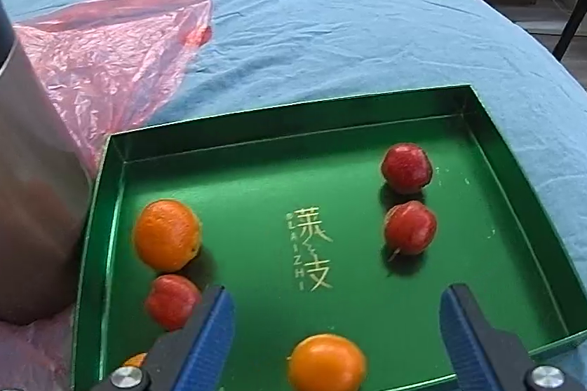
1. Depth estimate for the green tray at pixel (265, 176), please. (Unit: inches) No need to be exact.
13 in
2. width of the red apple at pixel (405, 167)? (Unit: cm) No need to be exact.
3 cm
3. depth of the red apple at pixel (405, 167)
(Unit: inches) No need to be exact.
11 in
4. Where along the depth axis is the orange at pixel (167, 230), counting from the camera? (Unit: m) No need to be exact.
0.24 m
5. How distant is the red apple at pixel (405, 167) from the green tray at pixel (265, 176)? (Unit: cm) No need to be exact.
10 cm
